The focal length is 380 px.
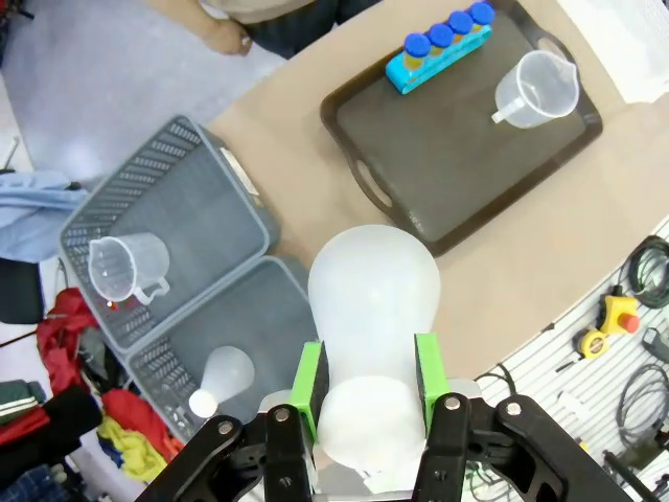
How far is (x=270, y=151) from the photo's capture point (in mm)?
571

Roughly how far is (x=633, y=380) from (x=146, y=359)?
1056mm

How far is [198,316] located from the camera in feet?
1.996

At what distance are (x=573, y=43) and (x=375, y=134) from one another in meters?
0.404

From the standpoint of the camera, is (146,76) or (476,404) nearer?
(476,404)

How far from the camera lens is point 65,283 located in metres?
1.649

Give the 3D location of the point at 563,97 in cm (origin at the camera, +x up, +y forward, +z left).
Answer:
(22.4, 43.7, -32.0)

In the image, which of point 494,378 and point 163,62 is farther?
point 163,62

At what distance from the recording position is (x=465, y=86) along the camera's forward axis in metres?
0.526

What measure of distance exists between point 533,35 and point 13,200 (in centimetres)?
162.5

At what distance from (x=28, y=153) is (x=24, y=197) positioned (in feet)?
2.694

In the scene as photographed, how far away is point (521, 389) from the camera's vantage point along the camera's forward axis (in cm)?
72.8

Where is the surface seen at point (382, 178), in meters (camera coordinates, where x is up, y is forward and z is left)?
(0.117, 0.558, -0.067)

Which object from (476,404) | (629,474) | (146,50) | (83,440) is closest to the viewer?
(476,404)

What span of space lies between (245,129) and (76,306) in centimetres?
145.9

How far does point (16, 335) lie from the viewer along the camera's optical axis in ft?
5.452

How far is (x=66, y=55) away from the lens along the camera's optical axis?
4.872ft

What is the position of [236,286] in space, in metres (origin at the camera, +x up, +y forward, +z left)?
(-0.045, 0.578, 0.157)

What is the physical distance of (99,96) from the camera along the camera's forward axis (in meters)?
1.496

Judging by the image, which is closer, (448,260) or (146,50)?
(448,260)

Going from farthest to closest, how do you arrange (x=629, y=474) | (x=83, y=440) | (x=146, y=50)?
(x=83, y=440) > (x=146, y=50) > (x=629, y=474)

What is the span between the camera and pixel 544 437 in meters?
0.081

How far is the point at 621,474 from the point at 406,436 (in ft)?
2.615
